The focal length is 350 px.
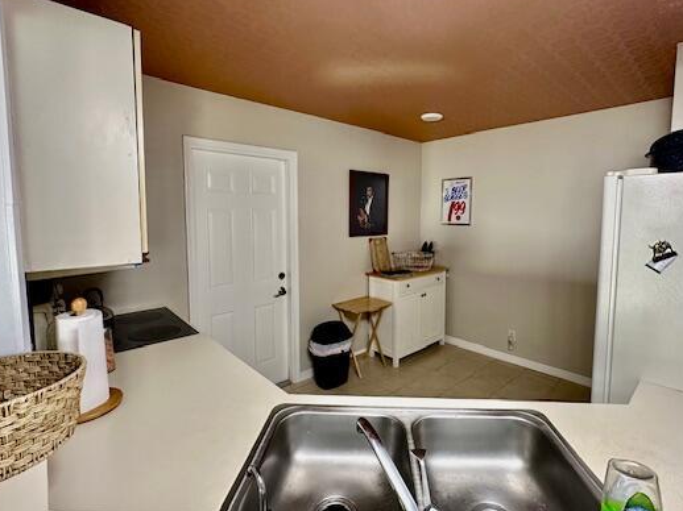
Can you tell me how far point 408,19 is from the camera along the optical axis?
144 centimetres

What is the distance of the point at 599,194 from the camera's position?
2624mm

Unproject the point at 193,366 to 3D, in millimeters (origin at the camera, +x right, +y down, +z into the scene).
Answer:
(-583, 438, 1436)

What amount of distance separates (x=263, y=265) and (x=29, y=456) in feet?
7.09

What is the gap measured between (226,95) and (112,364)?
1.86m

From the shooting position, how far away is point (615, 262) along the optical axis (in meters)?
1.32

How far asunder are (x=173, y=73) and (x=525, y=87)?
2215 mm

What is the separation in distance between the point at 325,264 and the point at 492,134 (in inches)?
80.5

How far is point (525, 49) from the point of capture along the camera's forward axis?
166cm

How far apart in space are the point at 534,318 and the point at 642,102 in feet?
6.20

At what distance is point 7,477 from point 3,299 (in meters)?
0.41

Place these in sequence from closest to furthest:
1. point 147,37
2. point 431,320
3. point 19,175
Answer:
1. point 19,175
2. point 147,37
3. point 431,320

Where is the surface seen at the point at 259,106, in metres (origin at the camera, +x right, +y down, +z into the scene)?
(-0.61, -1.13, 2.60)

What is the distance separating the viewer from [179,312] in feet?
7.84

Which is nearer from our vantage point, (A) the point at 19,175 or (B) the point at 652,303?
(A) the point at 19,175

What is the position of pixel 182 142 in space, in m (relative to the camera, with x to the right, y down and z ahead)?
(-1.03, -0.74, 2.30)

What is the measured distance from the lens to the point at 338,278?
3.23 m

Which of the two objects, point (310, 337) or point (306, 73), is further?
point (310, 337)

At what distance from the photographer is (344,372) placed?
2.94 meters

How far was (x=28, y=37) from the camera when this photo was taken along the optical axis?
0.99 metres

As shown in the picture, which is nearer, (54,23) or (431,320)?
(54,23)

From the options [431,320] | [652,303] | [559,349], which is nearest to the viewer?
[652,303]

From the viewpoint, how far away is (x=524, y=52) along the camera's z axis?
5.54 feet
